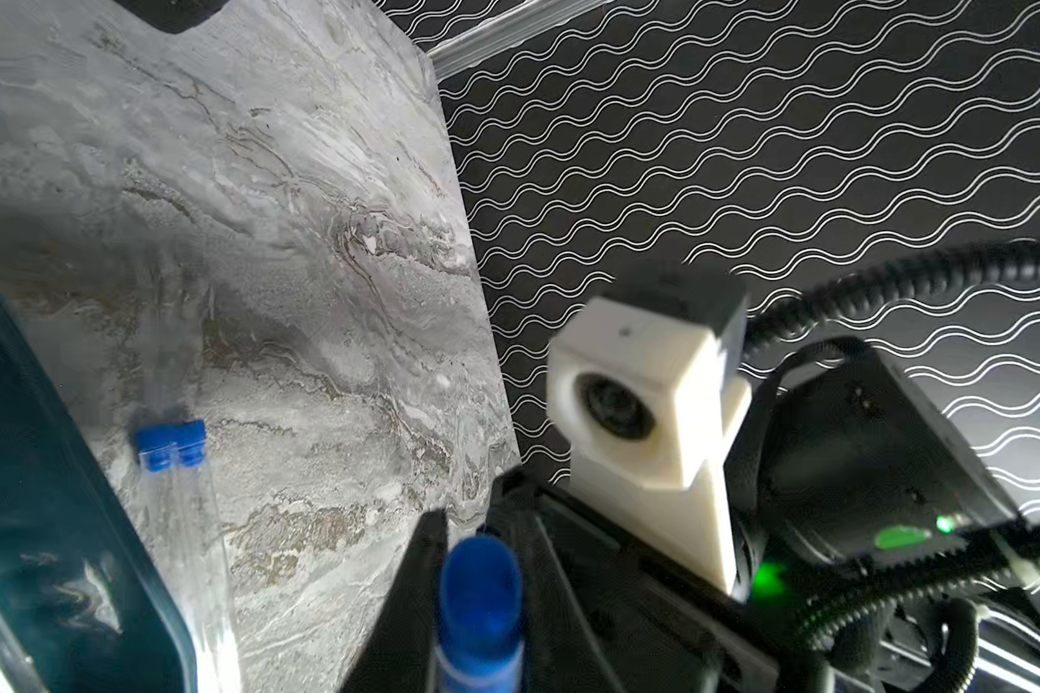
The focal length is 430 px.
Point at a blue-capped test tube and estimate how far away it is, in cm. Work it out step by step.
Pixel: (480, 599)
Edge pixels: (438, 618), (522, 618)
Size in pixels = 522 - 438 = 84 px
Real size ~ 1.3 cm
Distance from the camera = focal length * real size / size in pixels = 430 * 1.3 / 84 = 6.7 cm
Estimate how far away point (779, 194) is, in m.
0.595
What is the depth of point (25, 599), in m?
0.157
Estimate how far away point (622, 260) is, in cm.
67.4
